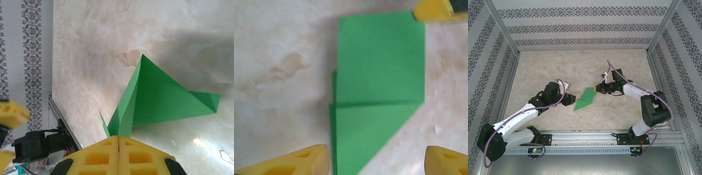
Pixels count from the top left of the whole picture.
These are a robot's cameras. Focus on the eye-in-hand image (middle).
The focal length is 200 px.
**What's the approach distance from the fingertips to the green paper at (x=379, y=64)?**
About 5.3 in along the axis.

